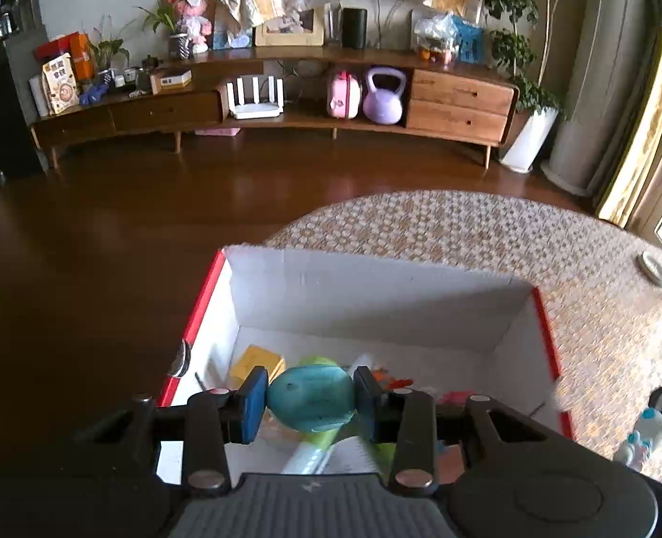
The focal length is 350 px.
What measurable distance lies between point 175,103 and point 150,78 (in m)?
0.183

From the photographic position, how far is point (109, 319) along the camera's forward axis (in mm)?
967

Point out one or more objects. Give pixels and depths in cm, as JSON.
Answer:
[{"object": "smooth teal egg", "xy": [310, 397], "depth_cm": 13.3}, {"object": "dark wood floor", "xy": [77, 268], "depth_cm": 109.9}, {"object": "round counter", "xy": [480, 230], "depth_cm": 49.9}, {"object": "red box", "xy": [544, 327], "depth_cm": 24.8}]

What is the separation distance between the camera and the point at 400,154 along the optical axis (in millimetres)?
1680

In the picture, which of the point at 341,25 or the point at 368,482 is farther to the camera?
the point at 341,25

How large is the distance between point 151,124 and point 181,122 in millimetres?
160

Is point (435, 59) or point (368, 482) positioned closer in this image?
point (368, 482)

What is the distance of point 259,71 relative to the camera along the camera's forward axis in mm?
1465

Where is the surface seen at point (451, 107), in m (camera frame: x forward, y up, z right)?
(1.431, 0.736, 0.551)

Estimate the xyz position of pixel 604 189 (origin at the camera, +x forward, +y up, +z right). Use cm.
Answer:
(138.0, 42.4, 139.9)

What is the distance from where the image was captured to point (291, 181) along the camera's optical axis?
147.8 centimetres

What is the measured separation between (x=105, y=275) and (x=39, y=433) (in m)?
0.609

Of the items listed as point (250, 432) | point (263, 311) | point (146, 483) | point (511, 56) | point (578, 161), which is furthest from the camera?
point (578, 161)

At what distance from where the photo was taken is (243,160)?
1591 mm

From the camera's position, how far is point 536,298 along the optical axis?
0.270 metres

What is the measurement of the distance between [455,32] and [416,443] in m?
1.813

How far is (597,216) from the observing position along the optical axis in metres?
1.444

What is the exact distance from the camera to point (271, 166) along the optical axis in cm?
155.2
